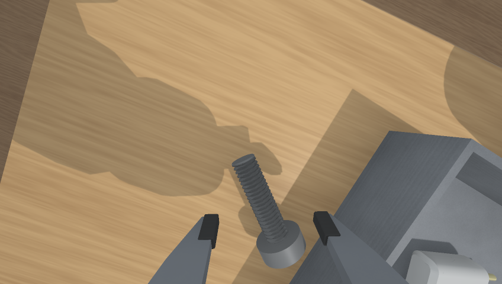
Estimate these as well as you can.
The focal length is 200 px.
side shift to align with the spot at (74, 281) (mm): 138 to the left
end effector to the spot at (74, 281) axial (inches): 0.6
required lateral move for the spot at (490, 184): right
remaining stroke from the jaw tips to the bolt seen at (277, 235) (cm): 0.7
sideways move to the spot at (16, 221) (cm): 17.2 to the left
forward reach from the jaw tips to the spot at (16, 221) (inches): 1.1
